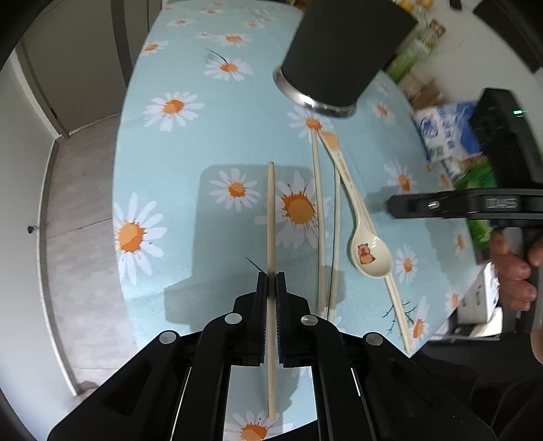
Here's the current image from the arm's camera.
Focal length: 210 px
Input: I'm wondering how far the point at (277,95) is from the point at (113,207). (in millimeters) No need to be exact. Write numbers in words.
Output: Two hundred four millimetres.
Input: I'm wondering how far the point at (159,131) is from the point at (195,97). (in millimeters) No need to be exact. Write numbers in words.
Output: Fifty-six millimetres.
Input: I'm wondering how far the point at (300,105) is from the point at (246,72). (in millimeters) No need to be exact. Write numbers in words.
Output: Eighty-four millimetres.
